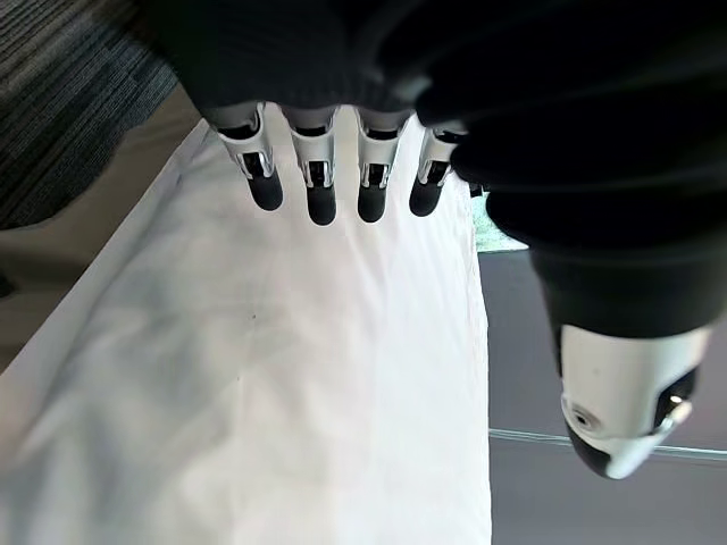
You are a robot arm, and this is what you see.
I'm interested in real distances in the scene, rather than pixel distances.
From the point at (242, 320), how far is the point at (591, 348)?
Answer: around 17.8 cm
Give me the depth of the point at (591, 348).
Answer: around 9.0 cm
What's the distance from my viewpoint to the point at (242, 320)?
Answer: around 21.1 cm
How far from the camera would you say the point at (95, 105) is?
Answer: around 76.0 cm
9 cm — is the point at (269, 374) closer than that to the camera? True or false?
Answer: false
